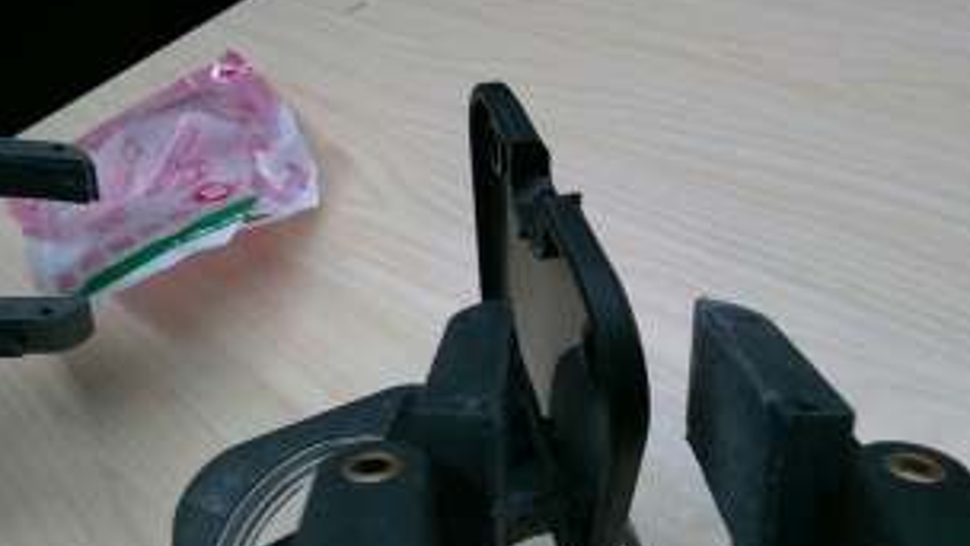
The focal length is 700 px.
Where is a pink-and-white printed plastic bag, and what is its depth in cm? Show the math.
Position in the image: (205, 164)
Edge pixels: (25, 235), (292, 120)
Size in the image = sqrt((292 - 25)^2 + (235 - 120)^2) = 291 px
Physical size: about 14.7 cm
Depth = focal length * physical size / size in the image = 700 * 14.7 / 291 = 35.4 cm
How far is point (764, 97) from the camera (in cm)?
36.1
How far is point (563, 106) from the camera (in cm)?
38.4
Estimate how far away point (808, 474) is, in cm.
7.4
